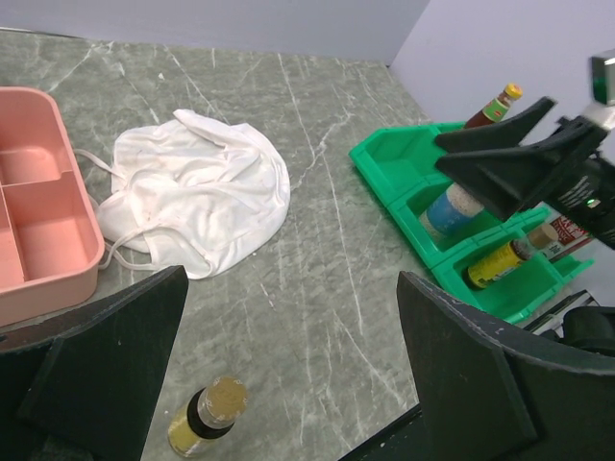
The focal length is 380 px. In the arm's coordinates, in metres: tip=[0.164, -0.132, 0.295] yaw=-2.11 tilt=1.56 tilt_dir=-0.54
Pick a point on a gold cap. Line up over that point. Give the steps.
Gold cap: pixel (227, 394)
Going straight down, the gripper lands at: (217, 376)
Gap right in the picture ≈ 0.008 m
Gap up in the picture ≈ -0.011 m
Picture right, in the arm's axes = (cos(yaw), sin(yaw)) = (cos(-2.11), sin(-2.11)) = (-0.513, -0.858)
Picture up, in the arm's axes = (-sin(yaw), cos(yaw)) = (0.858, -0.513)
Move = gap right · picture right + gap up · picture up = 0.008 · (-0.513, -0.858) + (-0.011) · (0.858, -0.513) = (-0.014, -0.001) m
Target = tip + move = (0.164, -0.132) + (-0.014, -0.001) = (0.150, -0.133) m
Length of the move = √((-0.014)² + (-0.001)²) = 0.014 m
Lined up to begin with (within 0.02 m)? 0.014 < 0.02, so yes
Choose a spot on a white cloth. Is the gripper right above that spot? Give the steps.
White cloth: pixel (202, 184)
Going straight down, the gripper lands at: (217, 376)
Gap right in the picture ≈ -0.039 m
Gap up in the picture ≈ 0.273 m
Picture right, in the arm's axes = (cos(yaw), sin(yaw)) = (cos(-2.11), sin(-2.11)) = (-0.513, -0.858)
Picture up, in the arm's axes = (-sin(yaw), cos(yaw)) = (0.858, -0.513)
Move = gap right · picture right + gap up · picture up = -0.039 · (-0.513, -0.858) + 0.273 · (0.858, -0.513) = (0.254, -0.107) m
Target = tip + move = (0.164, -0.132) + (0.254, -0.107) = (0.418, -0.239) m
Length of the move = √(0.254² + (-0.107)²) = 0.276 m
Lined up (within 0.02 m)? 0.276 ≥ 0.02, so no
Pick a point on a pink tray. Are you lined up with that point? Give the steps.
Pink tray: pixel (52, 245)
Going straight down, the gripper lands at: (217, 376)
Gap right in the picture ≈ -0.172 m
Gap up in the picture ≈ 0.155 m
Picture right, in the arm's axes = (cos(yaw), sin(yaw)) = (cos(-2.11), sin(-2.11)) = (-0.513, -0.858)
Picture up, in the arm's axes = (-sin(yaw), cos(yaw)) = (0.858, -0.513)
Move = gap right · picture right + gap up · picture up = -0.172 · (-0.513, -0.858) + 0.155 · (0.858, -0.513) = (0.221, 0.068) m
Target = tip + move = (0.164, -0.132) + (0.221, 0.068) = (0.385, -0.064) m
Length of the move = √(0.221² + 0.068²) = 0.231 m
Lined up (within 0.02 m)? 0.231 ≥ 0.02, so no
